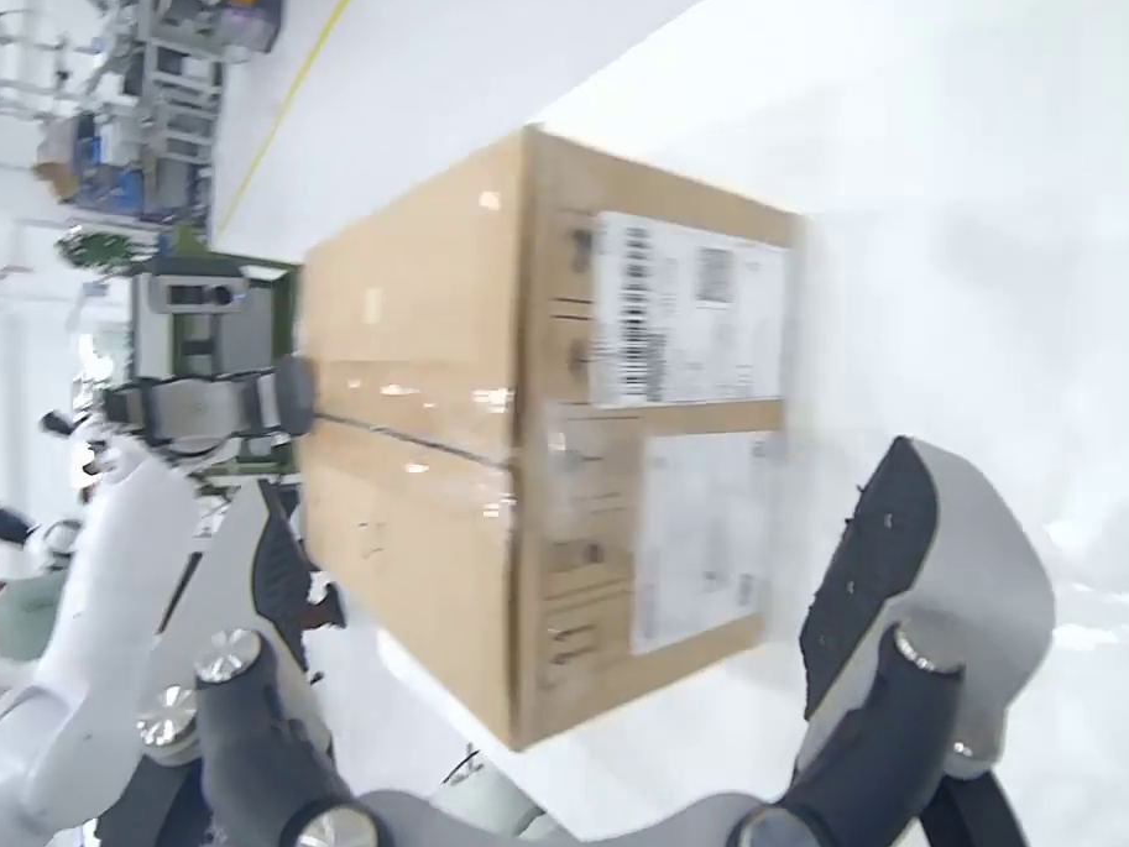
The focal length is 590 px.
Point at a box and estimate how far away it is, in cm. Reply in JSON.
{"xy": [657, 375], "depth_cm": 25.2}
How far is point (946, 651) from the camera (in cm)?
7.1
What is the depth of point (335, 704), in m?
2.980
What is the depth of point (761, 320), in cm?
29.1
